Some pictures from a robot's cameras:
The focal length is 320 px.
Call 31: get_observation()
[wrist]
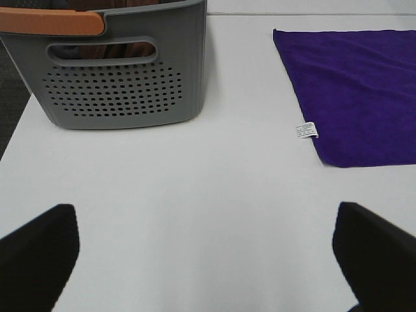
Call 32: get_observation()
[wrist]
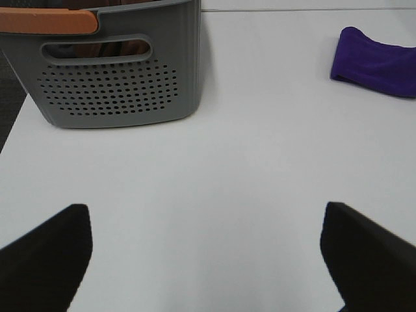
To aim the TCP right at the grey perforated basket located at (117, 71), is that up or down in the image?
Up.
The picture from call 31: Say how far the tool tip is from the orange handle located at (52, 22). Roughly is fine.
29 cm.
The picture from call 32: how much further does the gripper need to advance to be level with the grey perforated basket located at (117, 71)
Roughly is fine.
29 cm.
